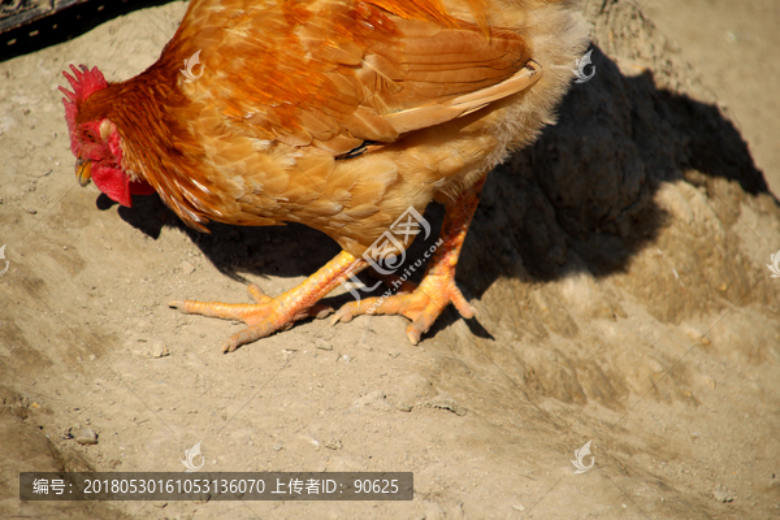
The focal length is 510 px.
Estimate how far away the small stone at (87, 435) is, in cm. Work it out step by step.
Edge pixels: (74, 437), (97, 437)
Physical size ≈ 9.7 cm
Apparent size = 97 - 74 = 23 px
Depth = focal length × physical size / apparent size = 510 × 9.7 / 23 = 215.1 cm
